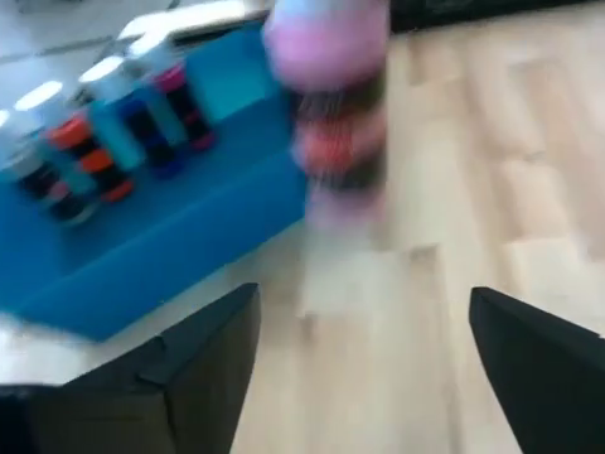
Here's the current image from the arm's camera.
For an observer opposite the camera and looking at it, does the pink bottle at (327, 35) appear to the left of the white cap at (111, 83)?
yes
Judging sizes from this photo as if everything were the same distance away, would you underestimate or overestimate the size of the pink bottle at (327, 35) relative to the white cap at (111, 83)?
overestimate
If the robot turned its wrist camera as little as possible so that the white cap at (111, 83) ended up dead centre, would it turn left or right?
left
If the white cap at (111, 83) and the pink bottle at (327, 35) were towed in a line straight toward the camera, would the white cap at (111, 83) be in front?
no
